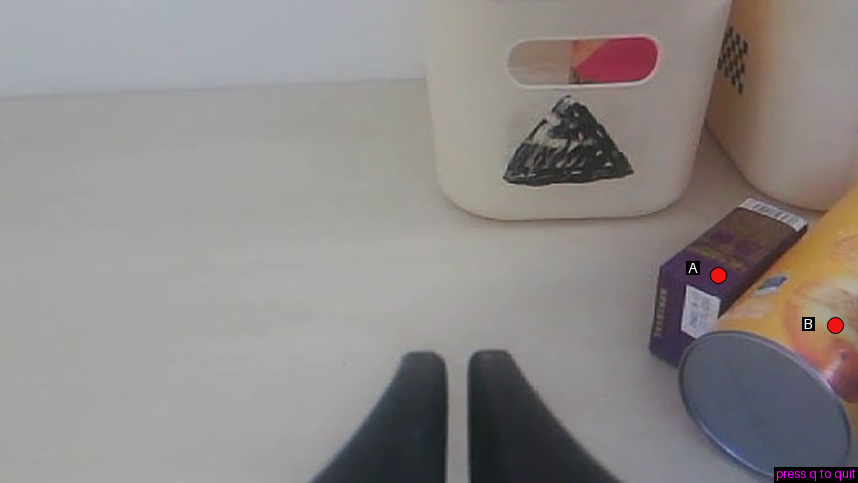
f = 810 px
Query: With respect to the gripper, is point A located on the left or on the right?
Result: right
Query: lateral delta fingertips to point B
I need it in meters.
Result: right 0.142
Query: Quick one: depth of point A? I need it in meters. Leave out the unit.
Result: 0.361
